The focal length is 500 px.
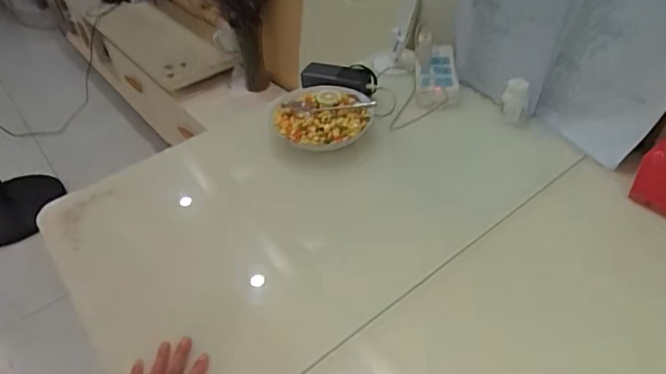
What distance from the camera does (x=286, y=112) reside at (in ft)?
2.96

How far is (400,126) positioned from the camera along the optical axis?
84.7 centimetres

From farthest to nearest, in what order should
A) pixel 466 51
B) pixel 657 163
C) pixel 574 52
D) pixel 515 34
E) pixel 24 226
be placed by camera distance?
pixel 24 226 > pixel 466 51 > pixel 515 34 > pixel 574 52 > pixel 657 163

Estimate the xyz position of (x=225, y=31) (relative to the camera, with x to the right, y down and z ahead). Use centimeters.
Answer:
(-53.2, -76.7, 245.3)

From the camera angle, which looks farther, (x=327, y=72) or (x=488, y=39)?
(x=327, y=72)

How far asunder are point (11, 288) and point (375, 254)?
5.469 ft

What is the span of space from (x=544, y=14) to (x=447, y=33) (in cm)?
22.4

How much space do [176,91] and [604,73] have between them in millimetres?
1751

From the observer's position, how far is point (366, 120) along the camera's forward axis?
2.878ft

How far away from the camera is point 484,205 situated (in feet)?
3.29

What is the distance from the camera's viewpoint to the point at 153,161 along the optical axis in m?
1.21

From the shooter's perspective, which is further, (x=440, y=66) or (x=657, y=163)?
(x=440, y=66)

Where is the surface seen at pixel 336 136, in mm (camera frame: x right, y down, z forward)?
(6, -85, 840)

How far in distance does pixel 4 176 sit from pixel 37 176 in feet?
0.41

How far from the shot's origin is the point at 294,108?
0.91 metres

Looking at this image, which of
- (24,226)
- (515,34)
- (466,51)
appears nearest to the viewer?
(515,34)

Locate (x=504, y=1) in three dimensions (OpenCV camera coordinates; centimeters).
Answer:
(27.8, -30.1, 80.4)

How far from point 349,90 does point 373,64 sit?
0.12 m

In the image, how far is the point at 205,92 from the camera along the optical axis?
2063 mm

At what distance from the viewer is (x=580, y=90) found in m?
0.80

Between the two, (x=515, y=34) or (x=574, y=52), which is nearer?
(x=574, y=52)

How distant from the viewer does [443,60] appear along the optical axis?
971 millimetres

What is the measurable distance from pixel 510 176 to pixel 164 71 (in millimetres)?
1626
